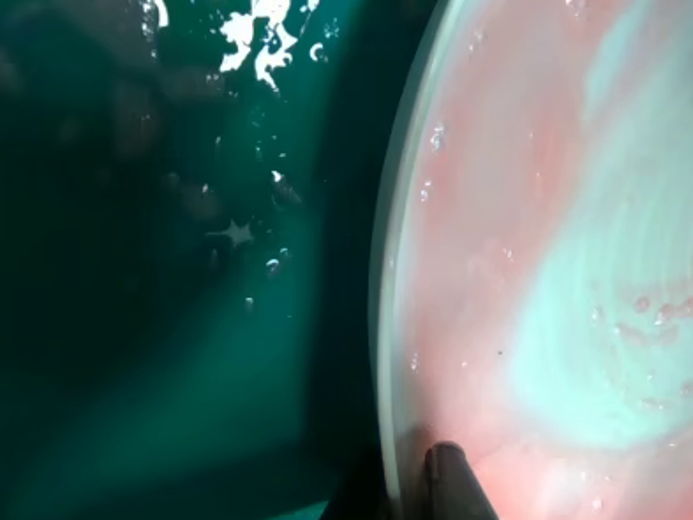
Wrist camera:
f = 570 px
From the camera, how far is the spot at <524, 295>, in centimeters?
9.7 centimeters
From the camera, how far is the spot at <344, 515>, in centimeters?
6.8 centimeters
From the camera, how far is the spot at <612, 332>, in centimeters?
10.7 centimeters
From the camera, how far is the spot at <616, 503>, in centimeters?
12.0 centimeters
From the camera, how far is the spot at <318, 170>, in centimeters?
8.3 centimeters
